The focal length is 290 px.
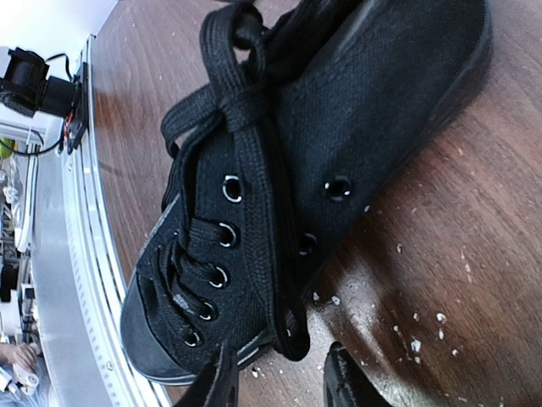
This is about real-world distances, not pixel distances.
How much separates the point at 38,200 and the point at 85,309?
17.19 inches

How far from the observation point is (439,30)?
2.42 inches

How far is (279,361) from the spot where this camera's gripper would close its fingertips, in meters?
0.05

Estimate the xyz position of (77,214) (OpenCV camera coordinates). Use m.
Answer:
(-0.255, 0.016, 0.310)

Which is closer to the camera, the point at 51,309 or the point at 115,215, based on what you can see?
the point at 115,215

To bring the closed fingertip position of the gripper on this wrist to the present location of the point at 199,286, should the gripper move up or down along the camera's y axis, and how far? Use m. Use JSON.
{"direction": "up", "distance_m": 0.023}

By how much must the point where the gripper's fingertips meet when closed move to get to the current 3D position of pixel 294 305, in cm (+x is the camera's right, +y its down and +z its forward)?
(0.4, -2.3, -0.9)

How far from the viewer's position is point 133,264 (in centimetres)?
21.8

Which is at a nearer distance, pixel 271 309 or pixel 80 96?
pixel 271 309

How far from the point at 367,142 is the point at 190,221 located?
0.206ft

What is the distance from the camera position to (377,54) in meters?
0.07

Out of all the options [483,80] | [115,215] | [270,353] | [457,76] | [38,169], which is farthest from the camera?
[38,169]

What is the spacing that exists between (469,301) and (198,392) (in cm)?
9.8

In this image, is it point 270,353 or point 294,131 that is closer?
point 294,131

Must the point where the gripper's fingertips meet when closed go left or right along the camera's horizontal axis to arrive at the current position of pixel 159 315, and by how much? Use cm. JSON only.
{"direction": "left", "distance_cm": 5.2}

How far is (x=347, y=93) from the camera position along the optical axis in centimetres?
7.0

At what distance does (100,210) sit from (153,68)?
15.8cm

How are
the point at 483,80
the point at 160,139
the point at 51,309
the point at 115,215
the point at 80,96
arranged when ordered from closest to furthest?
the point at 483,80 → the point at 160,139 → the point at 115,215 → the point at 80,96 → the point at 51,309

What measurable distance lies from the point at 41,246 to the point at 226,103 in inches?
24.58

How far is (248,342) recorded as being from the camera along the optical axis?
10.4 centimetres

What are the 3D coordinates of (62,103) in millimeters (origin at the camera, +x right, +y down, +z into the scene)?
(-333, -153, 346)

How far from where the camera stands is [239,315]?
95mm

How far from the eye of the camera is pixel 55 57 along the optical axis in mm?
451

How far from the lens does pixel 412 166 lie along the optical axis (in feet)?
0.35

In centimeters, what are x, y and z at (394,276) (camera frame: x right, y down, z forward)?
(4.8, 3.0, 10.6)

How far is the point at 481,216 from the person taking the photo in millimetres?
89

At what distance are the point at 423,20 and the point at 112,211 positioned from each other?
0.928ft
